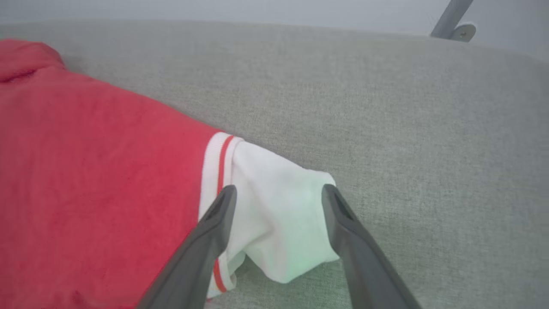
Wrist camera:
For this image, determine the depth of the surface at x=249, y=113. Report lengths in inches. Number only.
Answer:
8
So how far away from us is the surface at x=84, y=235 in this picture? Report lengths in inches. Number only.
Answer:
5
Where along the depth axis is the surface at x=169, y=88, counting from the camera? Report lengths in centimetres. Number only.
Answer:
22
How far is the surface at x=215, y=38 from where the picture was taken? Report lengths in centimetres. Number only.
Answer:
25
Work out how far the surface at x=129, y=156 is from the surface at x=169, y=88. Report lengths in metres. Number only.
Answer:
0.10
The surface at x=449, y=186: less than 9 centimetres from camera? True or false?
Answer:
False
